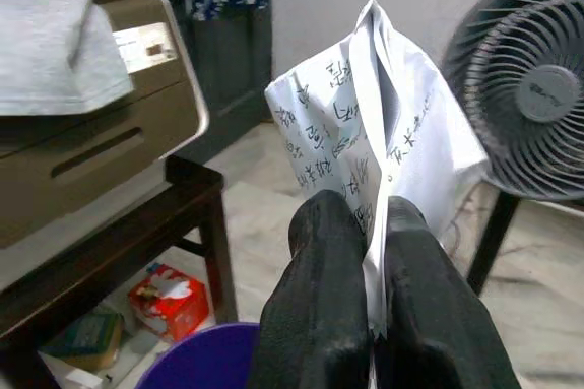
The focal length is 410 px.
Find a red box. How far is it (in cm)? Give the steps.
Position in the image: (167, 300)
Endpoints: (149, 327), (194, 277)
Apparent size = sqrt((194 - 149)^2 + (327 - 277)^2) = 67 px
Real size ≈ 14.1 cm
Distance from the camera = focal length * real size / apparent size = 410 * 14.1 / 67 = 86.3 cm
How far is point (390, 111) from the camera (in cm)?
9.5
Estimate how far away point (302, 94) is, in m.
0.11
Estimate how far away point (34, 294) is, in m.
0.50
